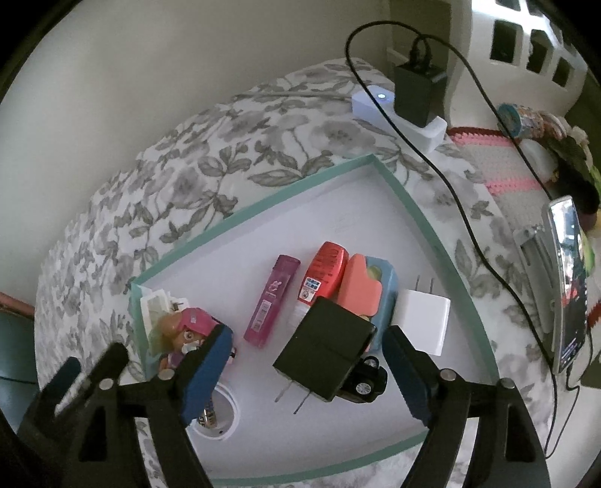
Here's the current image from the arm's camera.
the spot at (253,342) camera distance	17.4 cm.
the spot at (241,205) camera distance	23.3 cm.
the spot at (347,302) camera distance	15.5 cm.
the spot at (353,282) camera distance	15.9 cm.
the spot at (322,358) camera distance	11.2 cm.
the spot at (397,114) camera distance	19.2 cm.
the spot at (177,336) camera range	14.6 cm.
